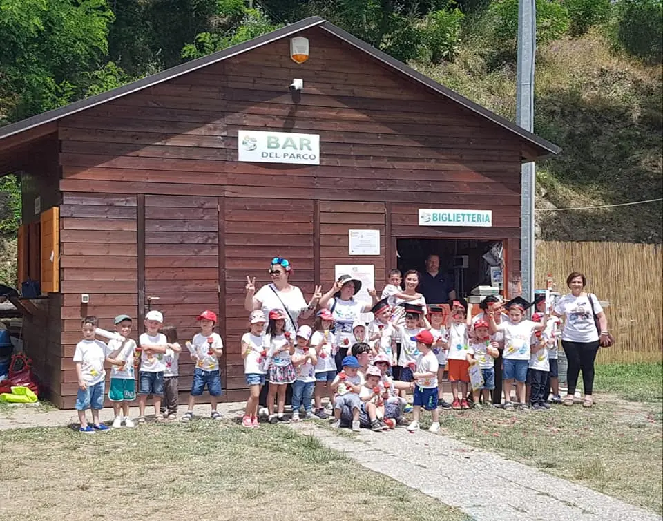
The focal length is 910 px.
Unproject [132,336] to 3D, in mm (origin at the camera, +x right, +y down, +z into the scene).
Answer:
(-2517, 955, 11445)

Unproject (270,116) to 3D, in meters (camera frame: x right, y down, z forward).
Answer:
(-0.82, -1.93, 12.16)

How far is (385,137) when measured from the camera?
1277cm

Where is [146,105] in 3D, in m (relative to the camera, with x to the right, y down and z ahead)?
(-2.36, -1.97, 11.53)

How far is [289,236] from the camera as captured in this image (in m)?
12.2

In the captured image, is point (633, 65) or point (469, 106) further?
point (633, 65)

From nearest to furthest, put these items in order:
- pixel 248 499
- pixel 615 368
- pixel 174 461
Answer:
1. pixel 248 499
2. pixel 174 461
3. pixel 615 368

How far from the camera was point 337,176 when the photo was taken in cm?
1248

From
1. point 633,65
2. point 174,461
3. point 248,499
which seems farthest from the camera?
point 633,65

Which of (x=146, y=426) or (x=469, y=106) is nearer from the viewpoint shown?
(x=146, y=426)

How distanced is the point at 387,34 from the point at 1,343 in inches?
842

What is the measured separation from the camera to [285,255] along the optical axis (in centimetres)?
1220

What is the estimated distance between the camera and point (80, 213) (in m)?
11.1

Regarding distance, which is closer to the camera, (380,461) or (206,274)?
(380,461)

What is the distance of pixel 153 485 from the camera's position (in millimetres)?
7180

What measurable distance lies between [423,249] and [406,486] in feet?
29.1

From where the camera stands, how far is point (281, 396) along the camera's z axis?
34.0ft

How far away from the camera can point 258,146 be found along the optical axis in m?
12.1

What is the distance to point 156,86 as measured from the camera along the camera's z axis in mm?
11602

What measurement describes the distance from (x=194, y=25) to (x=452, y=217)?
24.3m

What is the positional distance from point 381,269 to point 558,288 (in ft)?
24.4

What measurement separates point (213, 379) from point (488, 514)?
15.3 feet

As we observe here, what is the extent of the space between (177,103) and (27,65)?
1520 cm
